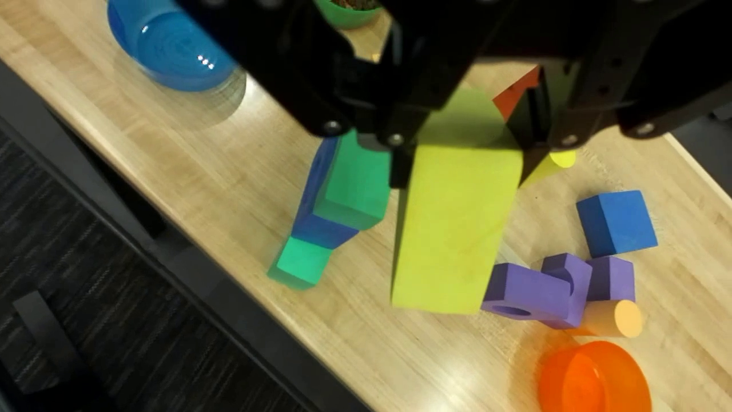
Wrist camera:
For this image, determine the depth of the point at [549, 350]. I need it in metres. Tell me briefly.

Around 0.408 m.

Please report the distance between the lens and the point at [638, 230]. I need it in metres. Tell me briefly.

0.432 m or so.

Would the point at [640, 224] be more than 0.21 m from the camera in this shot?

yes

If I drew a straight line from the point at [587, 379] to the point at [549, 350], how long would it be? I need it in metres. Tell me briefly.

Just about 0.042 m.

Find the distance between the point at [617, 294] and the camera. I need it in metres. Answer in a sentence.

I'd say 0.400 m.

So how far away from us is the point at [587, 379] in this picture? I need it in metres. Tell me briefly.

About 0.400 m from the camera.

